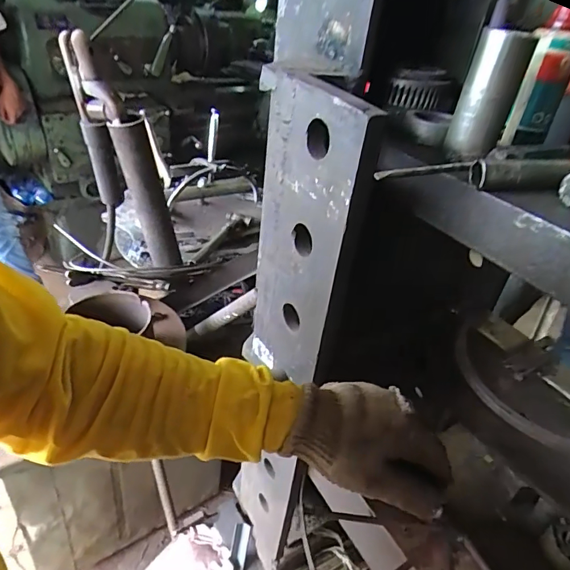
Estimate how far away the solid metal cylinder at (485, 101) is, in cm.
36.3
